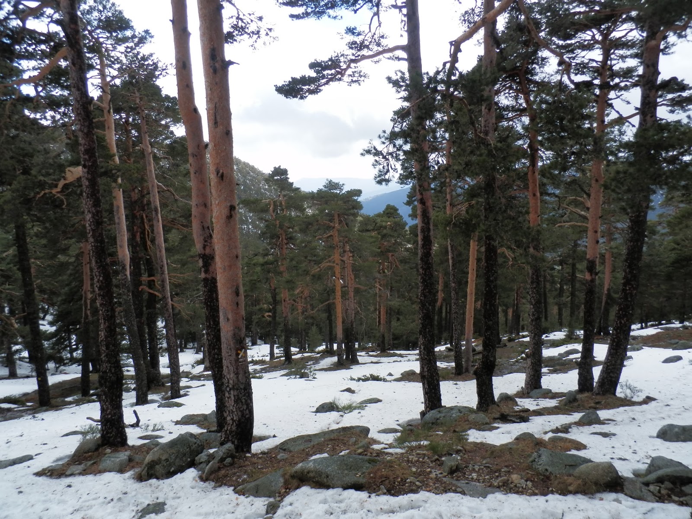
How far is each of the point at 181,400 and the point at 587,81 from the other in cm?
1462

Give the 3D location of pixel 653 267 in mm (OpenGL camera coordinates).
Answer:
(21177, -521, -25969)

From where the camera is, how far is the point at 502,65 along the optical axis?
7.43 metres

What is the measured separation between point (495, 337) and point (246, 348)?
5320 mm

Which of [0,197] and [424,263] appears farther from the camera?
[0,197]

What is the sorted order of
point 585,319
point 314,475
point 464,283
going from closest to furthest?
point 314,475 < point 585,319 < point 464,283

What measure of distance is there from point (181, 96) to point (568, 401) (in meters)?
10.6

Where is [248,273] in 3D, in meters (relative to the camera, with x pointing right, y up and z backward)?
(-6.96, -0.98, -27.03)

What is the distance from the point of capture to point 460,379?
14516 millimetres

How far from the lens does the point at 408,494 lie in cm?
417

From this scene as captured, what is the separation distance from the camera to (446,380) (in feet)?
47.8

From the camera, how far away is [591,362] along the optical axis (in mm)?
9828

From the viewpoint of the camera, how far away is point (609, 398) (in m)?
8.71

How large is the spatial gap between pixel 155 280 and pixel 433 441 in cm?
1371

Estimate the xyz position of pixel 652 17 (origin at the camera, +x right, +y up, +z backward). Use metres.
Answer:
(4.17, 3.29, -5.14)

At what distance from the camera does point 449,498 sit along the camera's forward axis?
404 centimetres

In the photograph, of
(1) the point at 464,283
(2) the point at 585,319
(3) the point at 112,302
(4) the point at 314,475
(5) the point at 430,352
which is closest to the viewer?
(4) the point at 314,475

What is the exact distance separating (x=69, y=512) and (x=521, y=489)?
5312 mm

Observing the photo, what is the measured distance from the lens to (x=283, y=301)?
24625mm

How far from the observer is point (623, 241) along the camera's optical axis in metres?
20.8

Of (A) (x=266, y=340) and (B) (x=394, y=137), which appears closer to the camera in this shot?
(B) (x=394, y=137)

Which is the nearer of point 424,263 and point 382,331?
point 424,263

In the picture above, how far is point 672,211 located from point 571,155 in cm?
1838
